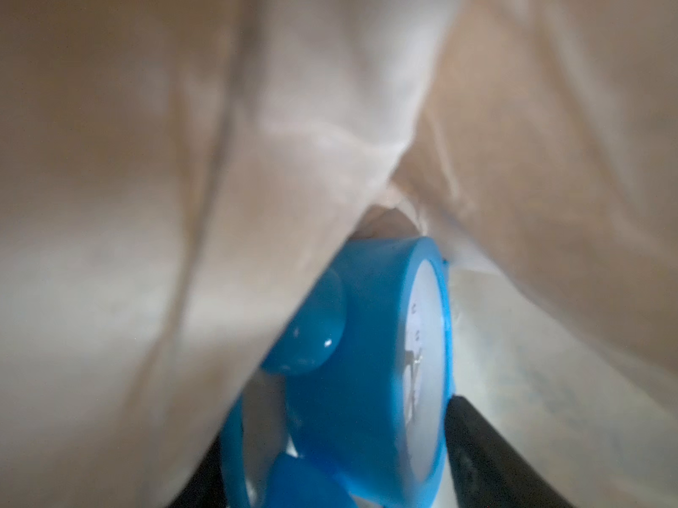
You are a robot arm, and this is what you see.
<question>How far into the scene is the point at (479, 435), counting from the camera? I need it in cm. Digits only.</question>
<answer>7.4</answer>
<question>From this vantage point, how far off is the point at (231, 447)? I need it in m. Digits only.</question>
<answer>0.076</answer>
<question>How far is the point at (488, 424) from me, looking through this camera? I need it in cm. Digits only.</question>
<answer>7.7</answer>
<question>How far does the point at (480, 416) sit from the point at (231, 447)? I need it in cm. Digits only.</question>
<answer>6.8</answer>
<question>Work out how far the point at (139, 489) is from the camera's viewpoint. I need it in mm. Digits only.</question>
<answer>66</answer>
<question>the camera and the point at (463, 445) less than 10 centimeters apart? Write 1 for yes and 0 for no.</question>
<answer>1</answer>
